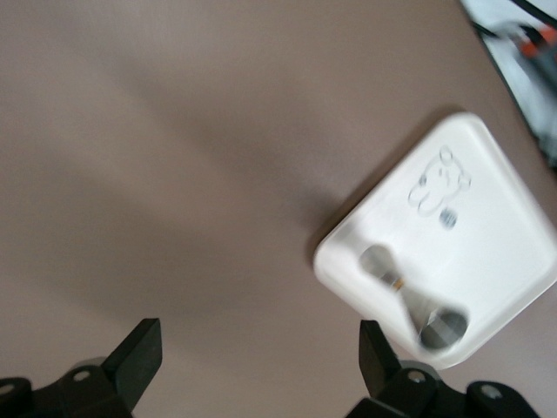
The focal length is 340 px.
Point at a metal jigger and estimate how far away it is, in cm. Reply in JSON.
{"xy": [439, 324], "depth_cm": 27.2}
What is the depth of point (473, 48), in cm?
30.9
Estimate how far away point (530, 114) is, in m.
0.350
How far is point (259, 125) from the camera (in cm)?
29.4
